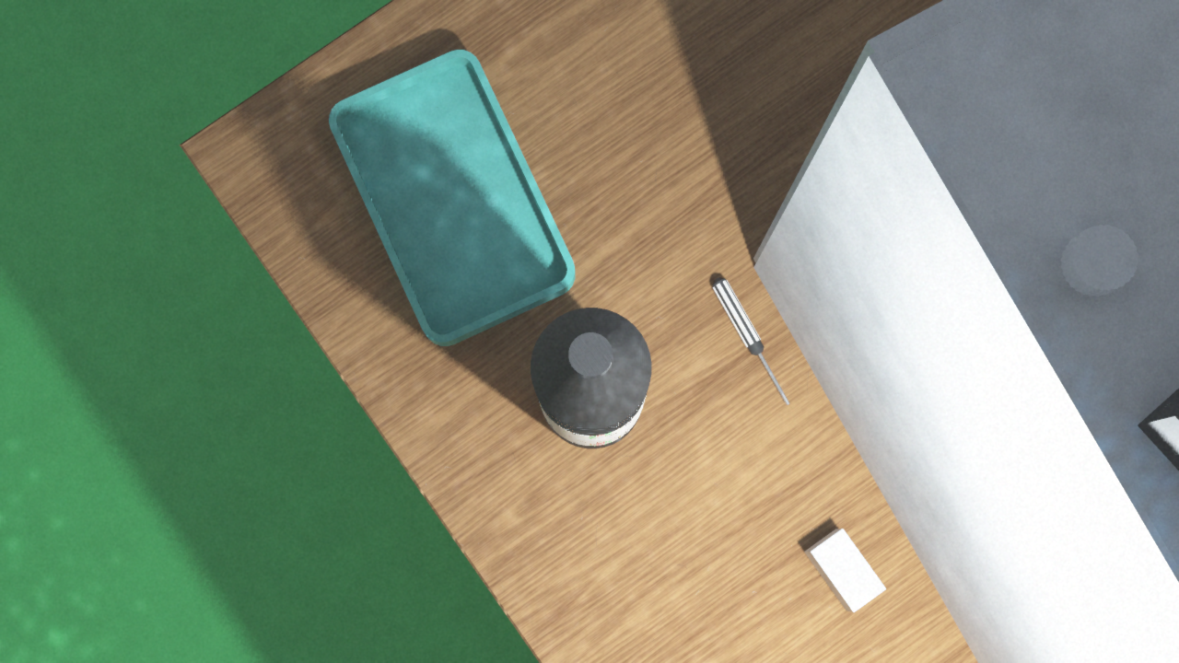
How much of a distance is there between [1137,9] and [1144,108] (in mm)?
51

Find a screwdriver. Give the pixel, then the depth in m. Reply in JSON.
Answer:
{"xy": [742, 324], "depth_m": 1.424}

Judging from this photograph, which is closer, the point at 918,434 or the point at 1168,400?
the point at 1168,400

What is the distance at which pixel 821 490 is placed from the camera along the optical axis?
4.652 ft

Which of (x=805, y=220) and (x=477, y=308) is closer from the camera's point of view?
(x=805, y=220)

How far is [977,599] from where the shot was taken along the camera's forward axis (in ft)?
4.155

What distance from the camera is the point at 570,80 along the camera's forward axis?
4.815 ft

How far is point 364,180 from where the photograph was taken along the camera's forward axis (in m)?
1.453

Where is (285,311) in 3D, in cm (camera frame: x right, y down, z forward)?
(-42.3, -2.8, 231.3)

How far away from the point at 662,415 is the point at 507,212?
22.4cm

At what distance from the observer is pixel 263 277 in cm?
231.9

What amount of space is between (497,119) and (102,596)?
1147mm

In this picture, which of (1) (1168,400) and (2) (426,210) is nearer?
(1) (1168,400)

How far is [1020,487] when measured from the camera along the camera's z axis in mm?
983

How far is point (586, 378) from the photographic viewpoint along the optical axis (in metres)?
1.137

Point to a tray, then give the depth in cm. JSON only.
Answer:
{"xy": [452, 198], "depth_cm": 145.1}

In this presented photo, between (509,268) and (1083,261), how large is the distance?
2.336 ft

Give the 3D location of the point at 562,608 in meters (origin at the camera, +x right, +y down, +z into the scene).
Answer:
(-0.023, 0.235, 1.406)

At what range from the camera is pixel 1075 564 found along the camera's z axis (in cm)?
95.5
